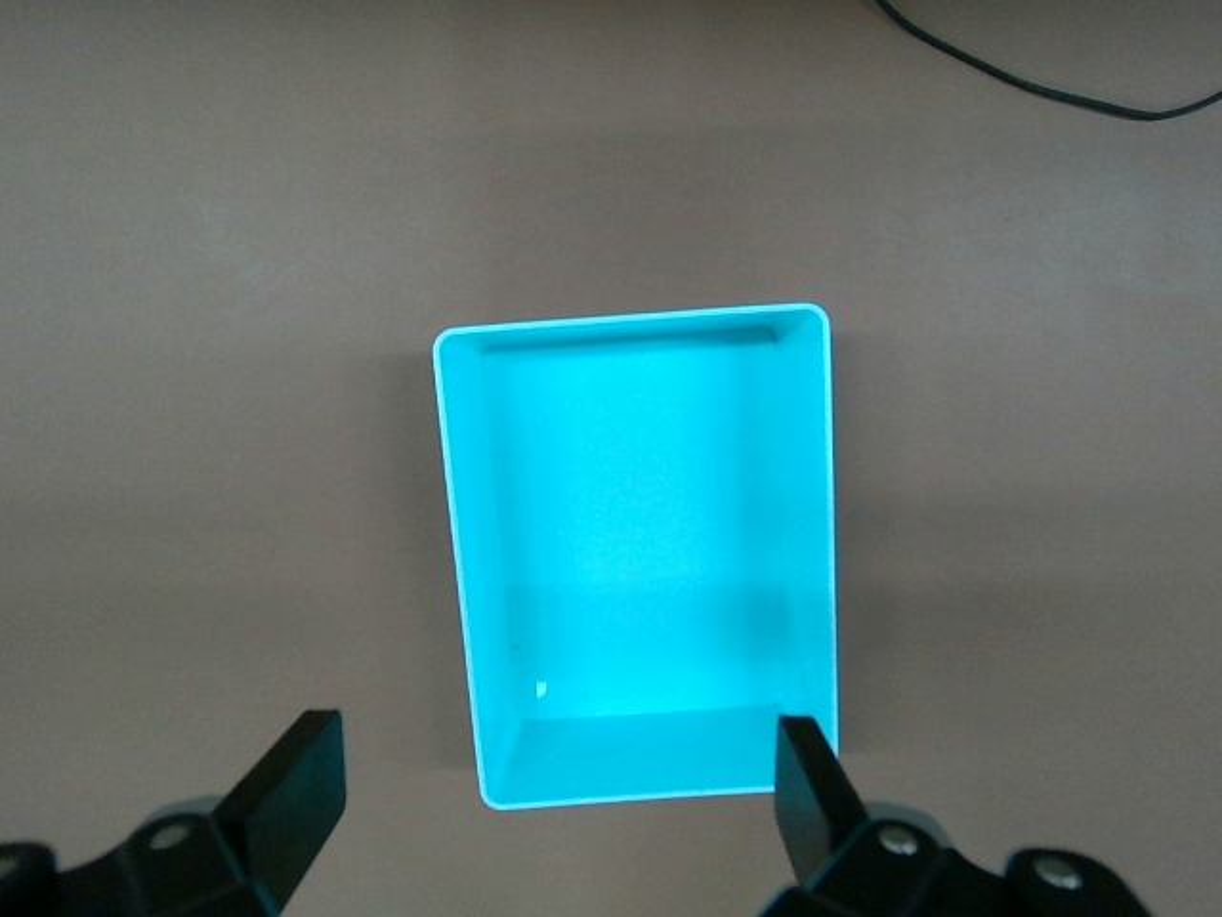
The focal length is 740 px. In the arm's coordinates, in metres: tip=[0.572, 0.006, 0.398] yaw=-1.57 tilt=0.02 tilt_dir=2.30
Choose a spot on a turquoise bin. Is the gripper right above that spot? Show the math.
Turquoise bin: pixel (638, 459)
Spot straight below the gripper: (602, 473)
Offset right in the picture ≈ 0.027 m
Offset up in the picture ≈ 0.011 m
Picture right, in the arm's axes = (cos(yaw), sin(yaw)) = (cos(-1.57), sin(-1.57)) = (0.001, -1.000)
Picture up, in the arm's axes = (-sin(yaw), cos(yaw)) = (1.000, 0.001)
Move = offset right × picture right + offset up × picture up = 0.027 × (0.001, -1.000) + 0.011 × (1.000, 0.001) = (0.011, -0.027) m
Target = tip + move = (0.572, 0.006) + (0.011, -0.027) = (0.583, -0.021) m
Distance to move = √(0.011² + (-0.027)²) = 0.029 m
Lined up (within 0.02 m)? 0.029 ≥ 0.02, so no
